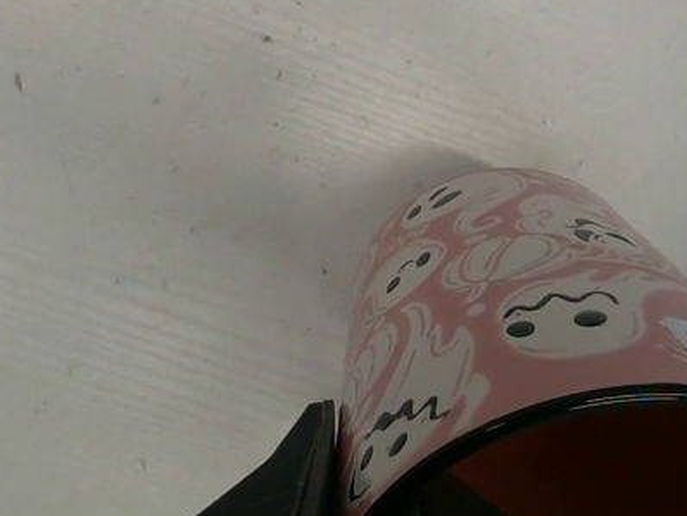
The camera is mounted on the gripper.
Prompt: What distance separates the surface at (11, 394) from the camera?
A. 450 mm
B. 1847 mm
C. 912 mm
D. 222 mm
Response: D

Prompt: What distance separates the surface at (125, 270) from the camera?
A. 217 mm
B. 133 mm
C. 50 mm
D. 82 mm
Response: A

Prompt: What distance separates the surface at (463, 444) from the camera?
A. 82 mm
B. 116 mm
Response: A

